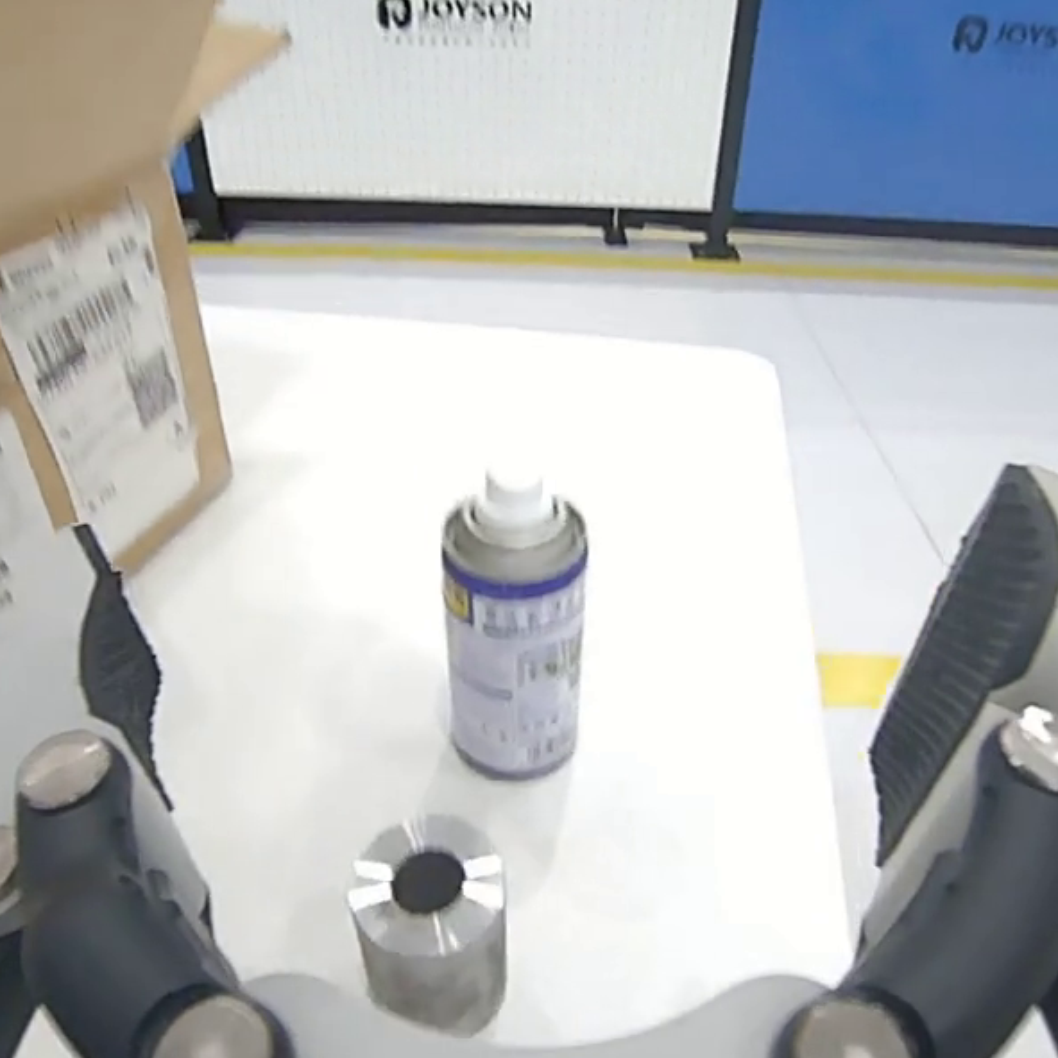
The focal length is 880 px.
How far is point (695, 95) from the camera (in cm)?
229.7
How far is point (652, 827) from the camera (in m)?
0.287
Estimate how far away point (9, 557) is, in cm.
31.1
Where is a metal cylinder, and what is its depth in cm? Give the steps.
Location: (430, 926)
Edges: (356, 927), (506, 924)
Size in pixels = sqrt((506 - 356)**2 + (927 - 924)**2) = 150 px
Physical size ~ 3.4 cm
Depth = focal length * physical size / size in pixels = 880 * 3.4 / 150 = 19.9 cm
